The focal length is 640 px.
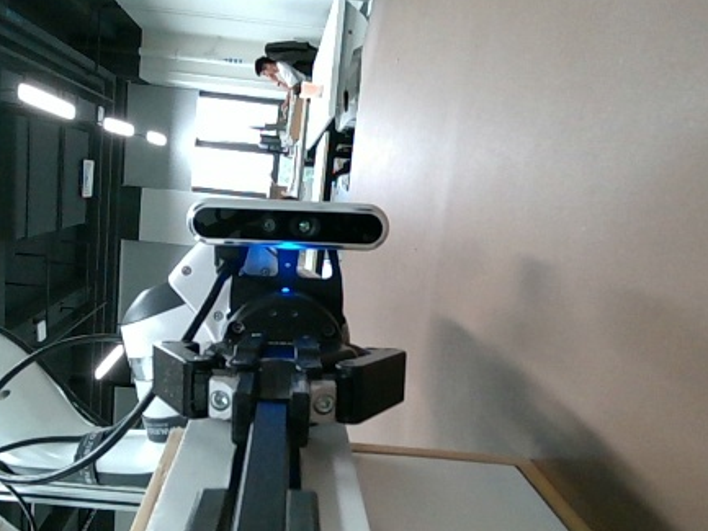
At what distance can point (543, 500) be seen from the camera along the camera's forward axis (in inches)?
12.38

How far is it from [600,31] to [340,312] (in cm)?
20.3

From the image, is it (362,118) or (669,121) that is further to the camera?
(362,118)

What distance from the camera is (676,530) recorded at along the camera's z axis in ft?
0.797

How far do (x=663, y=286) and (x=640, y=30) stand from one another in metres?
0.126

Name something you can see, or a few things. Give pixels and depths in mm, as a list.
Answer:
- handle (264, 474): 169 mm

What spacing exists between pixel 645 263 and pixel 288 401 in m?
0.168

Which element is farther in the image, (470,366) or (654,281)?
(470,366)

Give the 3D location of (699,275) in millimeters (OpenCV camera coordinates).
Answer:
(131, 4, 250)

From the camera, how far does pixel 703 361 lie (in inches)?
9.50

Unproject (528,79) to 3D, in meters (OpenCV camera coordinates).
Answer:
(0.116, -0.124, 0.440)

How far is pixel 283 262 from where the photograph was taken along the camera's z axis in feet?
1.106

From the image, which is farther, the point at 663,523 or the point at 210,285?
the point at 210,285

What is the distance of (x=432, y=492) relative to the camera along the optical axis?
1.000ft

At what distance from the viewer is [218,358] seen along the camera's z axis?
10.71 inches

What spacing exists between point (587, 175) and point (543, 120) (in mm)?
79

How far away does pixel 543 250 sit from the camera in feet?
1.275

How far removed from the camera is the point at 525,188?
0.425 meters
